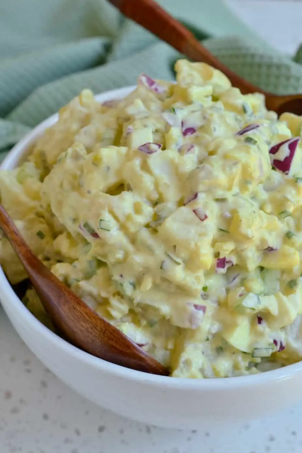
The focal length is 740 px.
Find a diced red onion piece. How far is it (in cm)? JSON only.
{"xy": [151, 84], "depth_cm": 39.8}
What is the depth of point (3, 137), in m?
0.45
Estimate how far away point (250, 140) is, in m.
0.36
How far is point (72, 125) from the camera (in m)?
0.39
